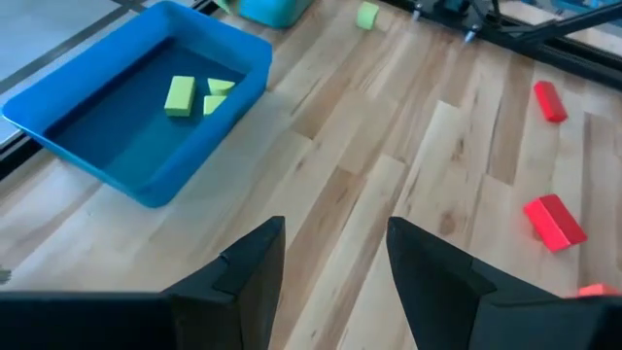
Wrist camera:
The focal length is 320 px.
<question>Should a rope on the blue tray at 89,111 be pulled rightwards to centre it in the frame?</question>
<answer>yes</answer>
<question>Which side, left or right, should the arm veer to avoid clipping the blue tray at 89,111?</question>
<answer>right</answer>
